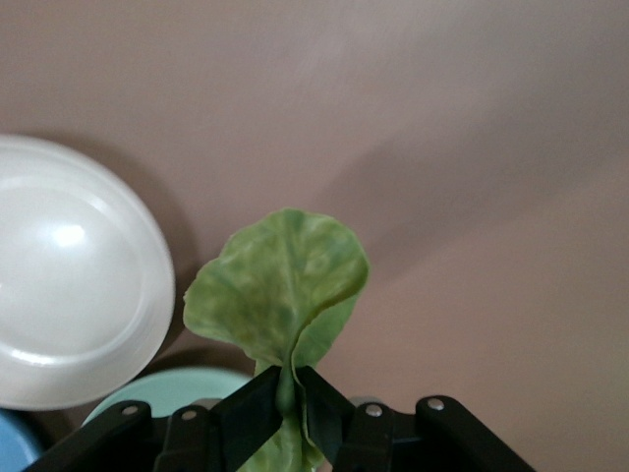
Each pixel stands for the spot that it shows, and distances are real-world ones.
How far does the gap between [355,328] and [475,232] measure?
0.126 metres

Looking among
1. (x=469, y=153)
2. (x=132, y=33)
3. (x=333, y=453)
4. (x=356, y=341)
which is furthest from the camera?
(x=356, y=341)

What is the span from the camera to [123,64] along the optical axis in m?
0.254

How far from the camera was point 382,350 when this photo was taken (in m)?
0.327

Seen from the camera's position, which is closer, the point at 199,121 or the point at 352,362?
the point at 199,121

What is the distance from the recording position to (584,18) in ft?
0.892

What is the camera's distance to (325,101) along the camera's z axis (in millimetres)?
271

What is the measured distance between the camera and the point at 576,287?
327mm

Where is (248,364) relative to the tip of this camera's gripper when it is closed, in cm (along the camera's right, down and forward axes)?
(-4.6, 4.5, 14.9)

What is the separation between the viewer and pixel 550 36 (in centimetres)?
27.3

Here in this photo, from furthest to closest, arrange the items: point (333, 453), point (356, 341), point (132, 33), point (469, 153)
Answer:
point (356, 341) > point (469, 153) > point (132, 33) > point (333, 453)

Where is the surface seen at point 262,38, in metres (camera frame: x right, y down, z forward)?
(-0.037, -0.135, 0.257)

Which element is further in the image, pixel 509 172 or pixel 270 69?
pixel 509 172

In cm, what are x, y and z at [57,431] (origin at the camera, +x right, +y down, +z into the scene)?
(-22.0, 16.4, 32.0)

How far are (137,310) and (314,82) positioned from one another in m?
0.214

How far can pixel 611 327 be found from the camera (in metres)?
0.341

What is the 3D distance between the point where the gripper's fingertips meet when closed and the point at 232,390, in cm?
14.9

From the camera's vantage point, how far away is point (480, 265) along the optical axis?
314mm

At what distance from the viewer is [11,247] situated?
275 millimetres

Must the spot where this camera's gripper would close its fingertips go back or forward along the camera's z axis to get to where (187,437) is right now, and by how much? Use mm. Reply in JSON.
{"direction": "back", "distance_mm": 66}

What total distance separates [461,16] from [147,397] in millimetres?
367

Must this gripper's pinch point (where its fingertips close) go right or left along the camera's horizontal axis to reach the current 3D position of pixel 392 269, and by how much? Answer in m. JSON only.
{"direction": "right", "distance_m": 0.072}

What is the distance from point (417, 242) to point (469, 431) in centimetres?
21.4

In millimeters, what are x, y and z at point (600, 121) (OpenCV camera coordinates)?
(220, -90, 292)

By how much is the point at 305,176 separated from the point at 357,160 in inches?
1.60

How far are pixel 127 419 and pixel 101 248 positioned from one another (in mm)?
210

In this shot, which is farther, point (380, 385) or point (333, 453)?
point (380, 385)
